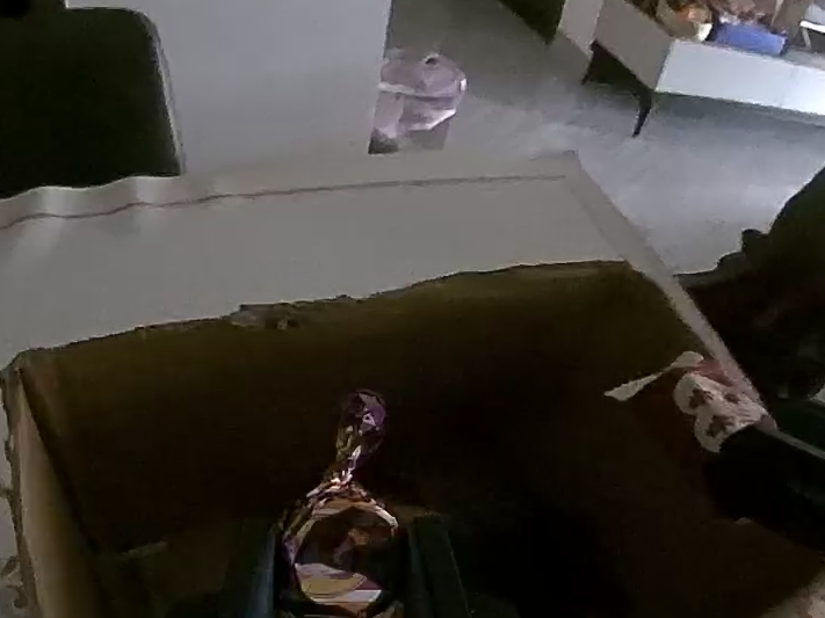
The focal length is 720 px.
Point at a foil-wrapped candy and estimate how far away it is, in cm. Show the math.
Position in the image: (338, 542)
Opposite edges: (279, 556), (395, 559)
Size in the image = sqrt((395 - 279)^2 + (559 - 556)^2) = 116 px
Physical size ≈ 1.9 cm
Depth = focal length * physical size / size in the image = 720 * 1.9 / 116 = 11.8 cm
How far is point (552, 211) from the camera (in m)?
0.54
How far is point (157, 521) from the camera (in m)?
0.29
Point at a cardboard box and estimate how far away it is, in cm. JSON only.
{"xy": [158, 437], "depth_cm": 24.7}
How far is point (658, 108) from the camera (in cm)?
213.1
